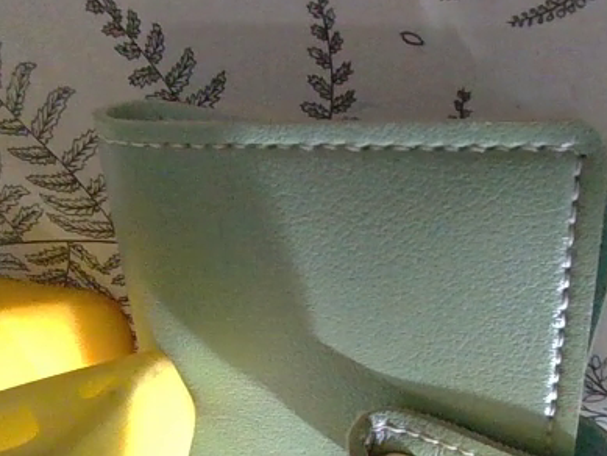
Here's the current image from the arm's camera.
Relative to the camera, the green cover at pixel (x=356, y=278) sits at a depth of 8.5 centimetres.
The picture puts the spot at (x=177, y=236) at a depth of 9.4 centimetres.
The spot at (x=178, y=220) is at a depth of 9.3 centimetres.
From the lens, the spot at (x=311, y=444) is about 10.0 centimetres away.
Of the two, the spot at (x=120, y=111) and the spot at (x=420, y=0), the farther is the spot at (x=120, y=111).
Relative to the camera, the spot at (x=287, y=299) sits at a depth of 9.1 centimetres.
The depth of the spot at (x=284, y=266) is 8.9 centimetres.
